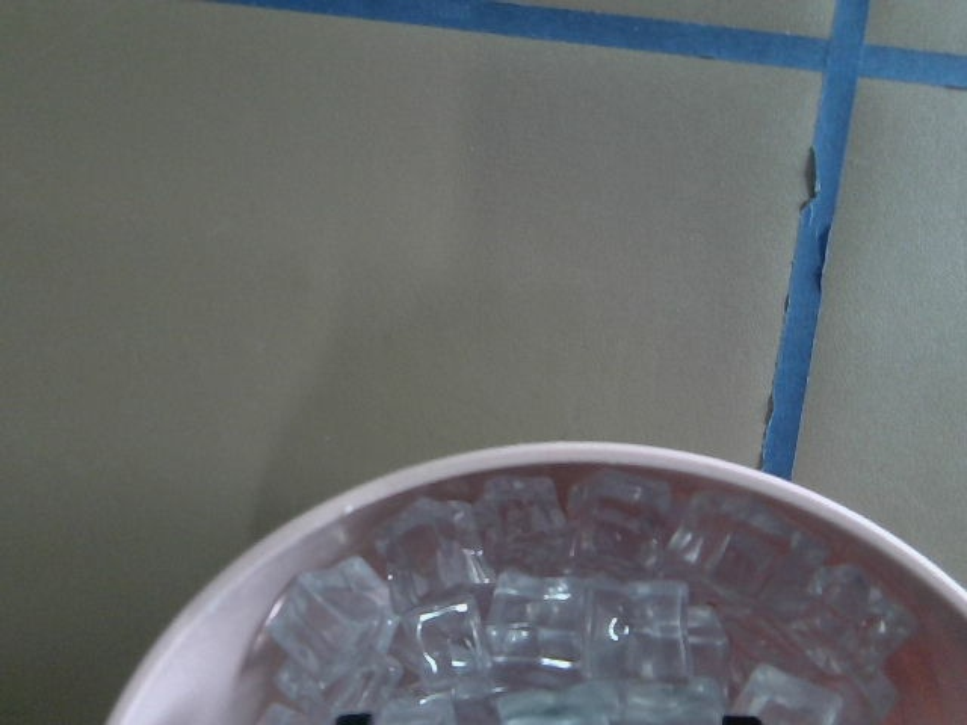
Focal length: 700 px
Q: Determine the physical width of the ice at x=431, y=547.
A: It's about 2.4 cm across.
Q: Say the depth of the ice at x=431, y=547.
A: The ice at x=431, y=547 sits about 17.8 cm away.
